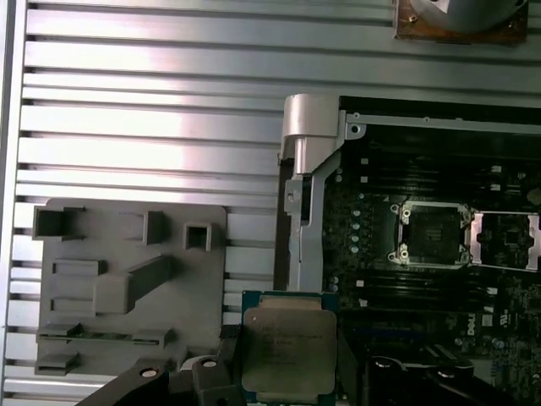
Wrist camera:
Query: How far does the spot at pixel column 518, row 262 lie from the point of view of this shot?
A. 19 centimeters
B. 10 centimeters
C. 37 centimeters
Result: C
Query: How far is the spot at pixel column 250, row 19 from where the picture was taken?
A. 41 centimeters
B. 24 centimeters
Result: A
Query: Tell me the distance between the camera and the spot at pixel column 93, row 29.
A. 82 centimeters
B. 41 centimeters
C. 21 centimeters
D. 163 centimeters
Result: B
